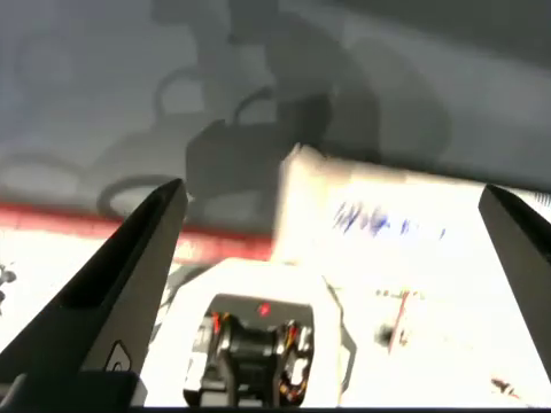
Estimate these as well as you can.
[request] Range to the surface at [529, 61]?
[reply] Around 243mm
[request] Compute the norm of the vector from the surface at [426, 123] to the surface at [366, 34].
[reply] Around 67mm
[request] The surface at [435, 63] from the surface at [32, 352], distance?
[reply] Around 249mm
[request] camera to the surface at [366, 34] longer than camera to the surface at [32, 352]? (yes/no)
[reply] Yes
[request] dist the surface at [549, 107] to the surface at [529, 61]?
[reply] Around 35mm
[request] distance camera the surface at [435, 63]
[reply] Around 234mm
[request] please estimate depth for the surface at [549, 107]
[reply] Around 246mm
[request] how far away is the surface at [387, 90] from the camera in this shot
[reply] Around 231mm
